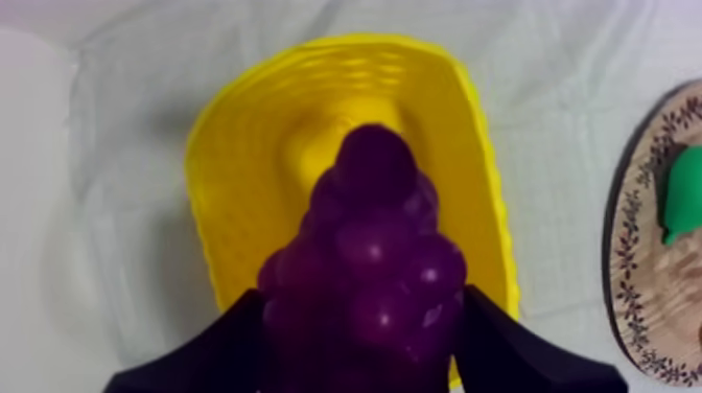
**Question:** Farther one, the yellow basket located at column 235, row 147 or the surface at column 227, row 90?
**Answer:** the yellow basket located at column 235, row 147

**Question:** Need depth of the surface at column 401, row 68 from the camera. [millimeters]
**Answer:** 268 mm

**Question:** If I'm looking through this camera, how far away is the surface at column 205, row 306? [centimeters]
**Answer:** 36.6 cm

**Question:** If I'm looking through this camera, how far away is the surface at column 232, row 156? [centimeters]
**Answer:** 27.9 cm

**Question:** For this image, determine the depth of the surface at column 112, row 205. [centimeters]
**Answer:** 37.7 cm

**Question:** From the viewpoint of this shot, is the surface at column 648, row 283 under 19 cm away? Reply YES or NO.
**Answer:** NO

